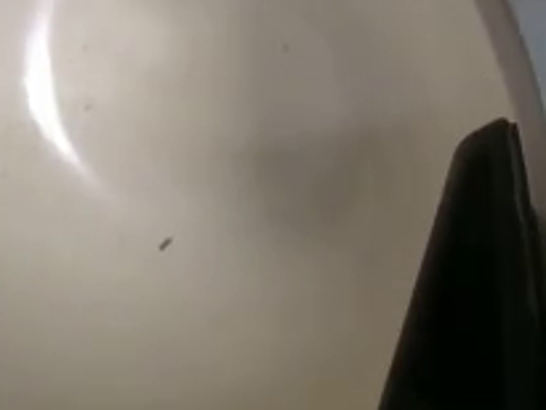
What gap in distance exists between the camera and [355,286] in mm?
164

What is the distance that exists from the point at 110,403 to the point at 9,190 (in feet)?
0.16

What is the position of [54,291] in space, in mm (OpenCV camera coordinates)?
(-42, 17, 188)

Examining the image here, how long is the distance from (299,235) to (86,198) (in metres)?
0.05

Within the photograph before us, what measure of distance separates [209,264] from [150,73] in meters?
0.04

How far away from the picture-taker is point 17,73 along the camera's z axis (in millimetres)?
188

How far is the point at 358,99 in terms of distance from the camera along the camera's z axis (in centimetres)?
15.8

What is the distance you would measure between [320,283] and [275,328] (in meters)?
0.01

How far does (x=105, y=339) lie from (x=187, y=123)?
0.04 metres

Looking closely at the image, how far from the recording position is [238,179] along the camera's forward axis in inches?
7.00

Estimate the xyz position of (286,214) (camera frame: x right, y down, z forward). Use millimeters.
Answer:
(3, 2, 174)

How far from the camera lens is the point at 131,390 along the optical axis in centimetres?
17.9

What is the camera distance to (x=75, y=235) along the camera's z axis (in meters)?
0.19

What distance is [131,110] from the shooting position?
0.602 ft

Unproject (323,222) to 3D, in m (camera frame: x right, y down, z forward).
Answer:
(0.010, 0.003, 0.169)

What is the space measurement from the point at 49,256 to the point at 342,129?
0.07m

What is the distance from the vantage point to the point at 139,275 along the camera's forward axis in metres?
0.19

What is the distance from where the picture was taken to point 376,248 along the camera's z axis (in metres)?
0.16
